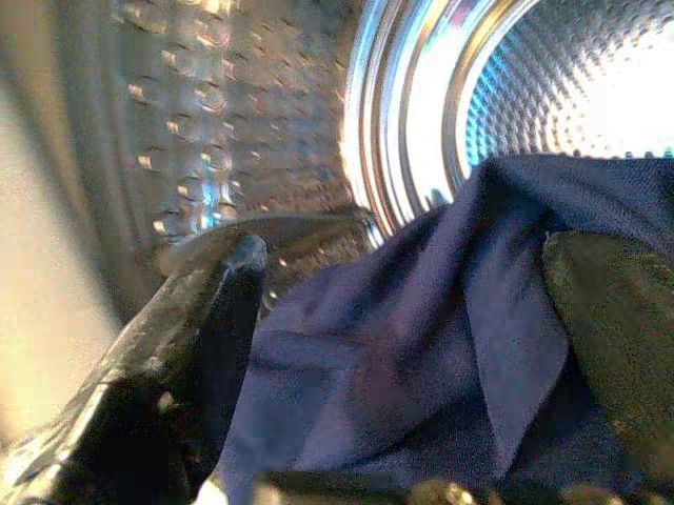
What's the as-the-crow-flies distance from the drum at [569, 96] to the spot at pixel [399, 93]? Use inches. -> 7.6in
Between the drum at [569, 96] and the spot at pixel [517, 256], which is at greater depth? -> The drum at [569, 96]
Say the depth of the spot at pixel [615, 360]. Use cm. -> 7.4cm
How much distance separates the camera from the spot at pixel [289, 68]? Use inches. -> 18.6in
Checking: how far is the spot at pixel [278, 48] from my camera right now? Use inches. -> 17.6in
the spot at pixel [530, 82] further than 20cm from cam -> Yep
